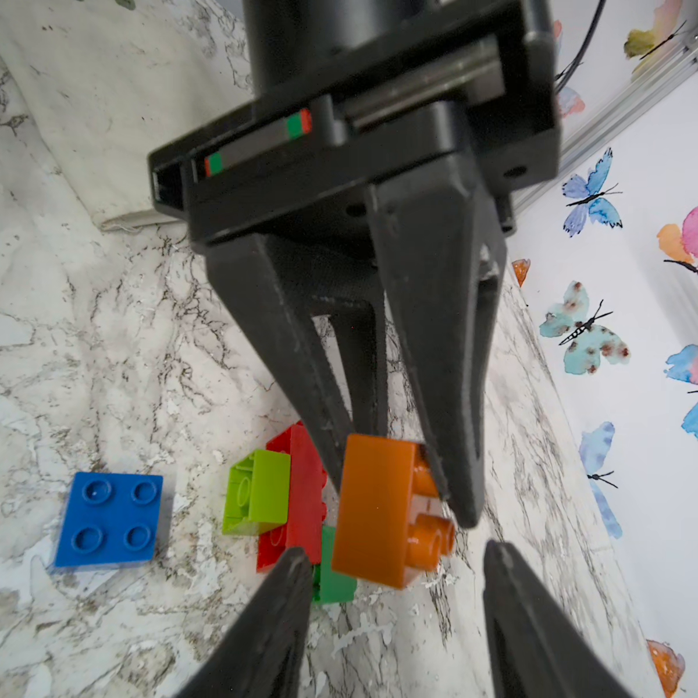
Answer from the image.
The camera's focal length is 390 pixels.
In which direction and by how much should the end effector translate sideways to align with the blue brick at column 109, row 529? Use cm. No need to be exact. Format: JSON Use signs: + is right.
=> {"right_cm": -11}
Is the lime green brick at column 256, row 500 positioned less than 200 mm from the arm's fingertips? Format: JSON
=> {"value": true}
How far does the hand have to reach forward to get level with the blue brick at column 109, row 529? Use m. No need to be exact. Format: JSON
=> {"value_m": 0.04}
